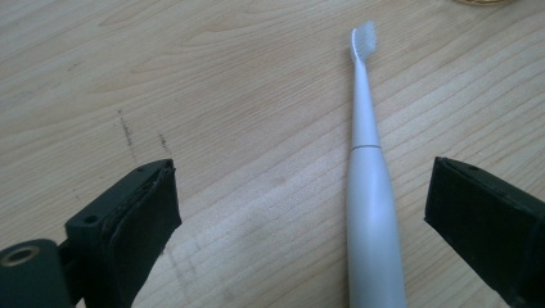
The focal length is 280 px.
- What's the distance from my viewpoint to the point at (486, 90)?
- approx. 17.0 cm
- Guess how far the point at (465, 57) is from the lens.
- approx. 17.8 cm
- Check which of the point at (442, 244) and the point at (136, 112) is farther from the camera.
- the point at (136, 112)
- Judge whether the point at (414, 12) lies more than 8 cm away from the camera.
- yep
